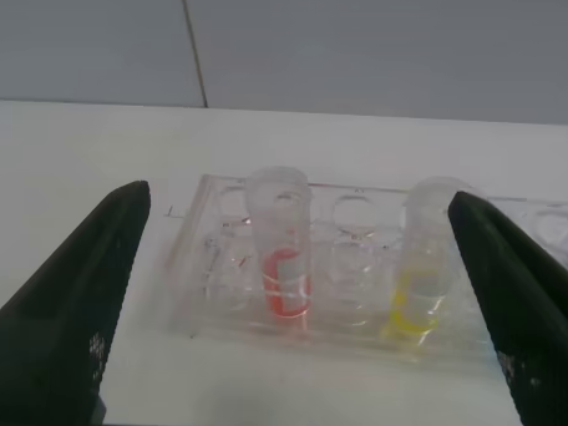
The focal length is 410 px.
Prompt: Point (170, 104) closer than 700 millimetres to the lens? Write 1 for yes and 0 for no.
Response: 1

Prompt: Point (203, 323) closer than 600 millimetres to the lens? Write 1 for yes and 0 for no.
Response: 1

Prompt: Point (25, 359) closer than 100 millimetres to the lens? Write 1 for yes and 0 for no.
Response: 1

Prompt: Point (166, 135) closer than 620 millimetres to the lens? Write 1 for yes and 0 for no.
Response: 1

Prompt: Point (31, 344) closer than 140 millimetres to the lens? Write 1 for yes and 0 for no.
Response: 1

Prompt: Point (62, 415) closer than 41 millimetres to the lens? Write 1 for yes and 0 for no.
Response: 0

